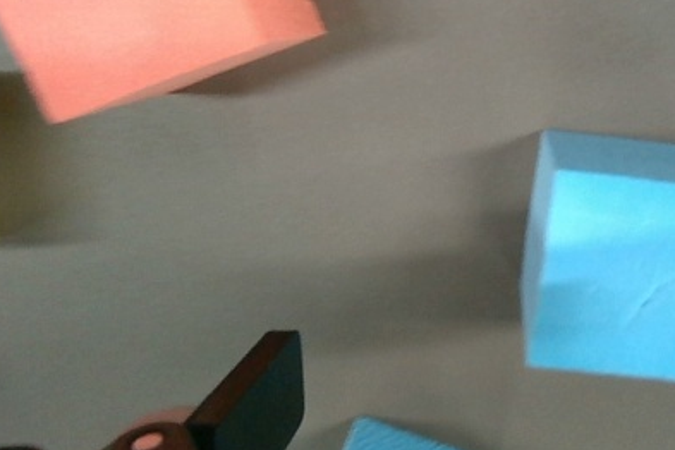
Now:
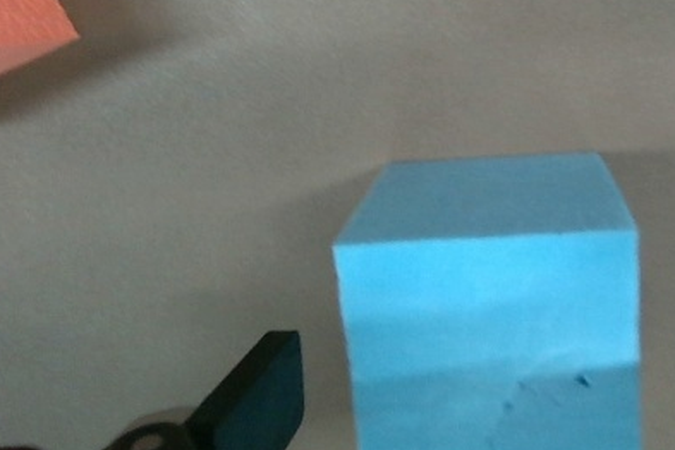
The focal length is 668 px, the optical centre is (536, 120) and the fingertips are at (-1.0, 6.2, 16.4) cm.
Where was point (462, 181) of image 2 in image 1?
[611, 150]
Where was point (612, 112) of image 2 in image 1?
out of view
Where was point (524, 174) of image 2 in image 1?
[653, 152]
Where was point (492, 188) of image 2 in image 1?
[636, 157]
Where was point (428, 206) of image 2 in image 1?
[600, 163]
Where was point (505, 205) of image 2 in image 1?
[654, 168]
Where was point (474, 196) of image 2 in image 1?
[627, 160]
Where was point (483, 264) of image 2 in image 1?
[652, 199]
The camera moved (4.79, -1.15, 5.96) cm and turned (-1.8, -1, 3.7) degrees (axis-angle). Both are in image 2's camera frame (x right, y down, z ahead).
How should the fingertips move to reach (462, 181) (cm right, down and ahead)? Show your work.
Match in image 1: (611, 150)
Lens distortion: small
With the camera's turn undone = (611, 150) rotated by (1.8, 1, -3.7) degrees = (624, 124)
Shift in x = 624 - 462 = 162 px
Pixels from centre = 624 - 536 = 88 px
Depth = (focal length × move right - pixels from centre × move ahead) / shift = (668 × 4.79 - 88 × 5.96) / 162 = (3199.72 - 524.48) / 162 = 2675.24 / 162 = 16.5 cm
Right of the camera = (x - centre x) × depth / focal length = (462 - 536) × 16.5 / 668 = -1.8 cm
Down from the camera = (y - centre y) × depth / focal length = (181 - 120) × 16.5 / 668 = 1.5 cm
Offset = (right, down, depth) - fingertips = (-1.8, 1.5, 16.5) - (-1.0, 6.2, 16.4) = (-0.8, -4.7, 0.1) cm
Between the fingers? no
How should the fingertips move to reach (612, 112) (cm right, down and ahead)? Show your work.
Match in image 1: out of view, so can't triangulate
Depth ≈ 18.4 cm
Right of the camera = (x - centre x) × depth / focal length = (612 - 536) × 18.4 / 668 = 2.1 cm
Down from the camera = (y - centre y) × depth / focal length = (112 - 120) × 18.4 / 668 = -0.2 cm
Offset = (right, down, depth) - fingertips = (2.1, -0.2, 18.4) - (-1.0, 6.2, 16.4) = (3.1, -6.4, 2.0) cm
Between the fingers? no
